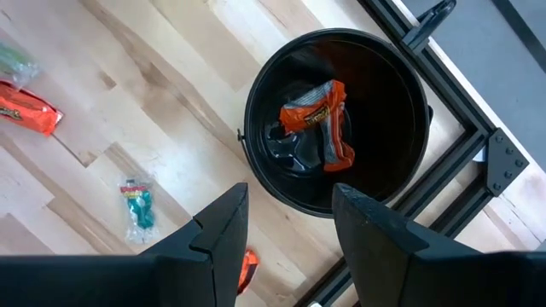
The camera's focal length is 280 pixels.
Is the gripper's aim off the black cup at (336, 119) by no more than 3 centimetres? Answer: no
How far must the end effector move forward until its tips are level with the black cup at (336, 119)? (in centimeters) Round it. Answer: In the pointing direction, the distance still to close between the jaws and the black cup at (336, 119) is 20 centimetres.
